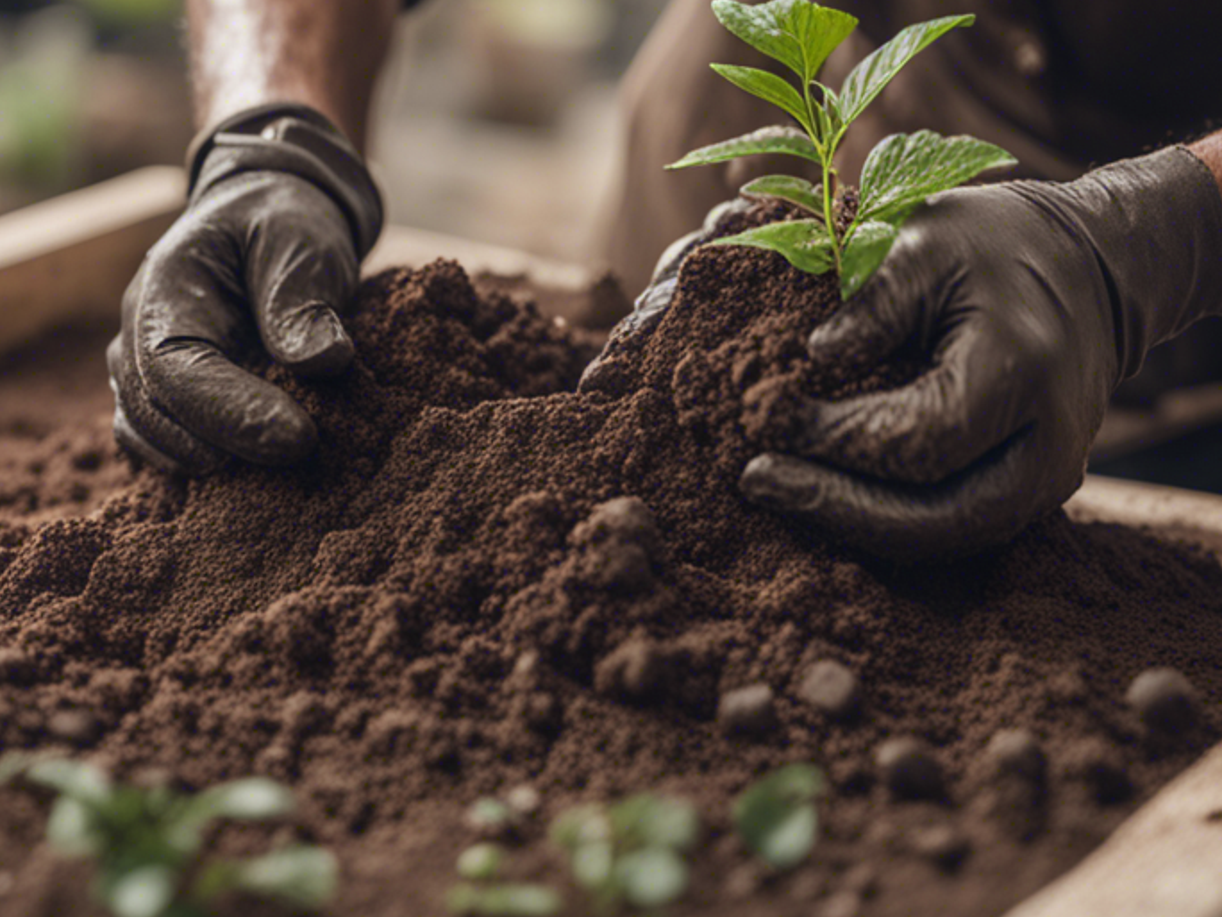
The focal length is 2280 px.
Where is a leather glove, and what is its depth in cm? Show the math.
Location: (1001, 353)
Edges: (810, 522), (1206, 170)
Apparent size = sqrt((1206 - 810)**2 + (522 - 170)**2) = 530 px
Real size ~ 17.7 cm
Distance from the camera = focal length * real size / apparent size = 2280 * 17.7 / 530 = 76.1 cm
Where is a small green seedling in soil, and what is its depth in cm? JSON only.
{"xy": [156, 876], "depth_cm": 60.9}
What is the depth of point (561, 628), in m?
0.73
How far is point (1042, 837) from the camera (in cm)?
67.3
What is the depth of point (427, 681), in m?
0.73
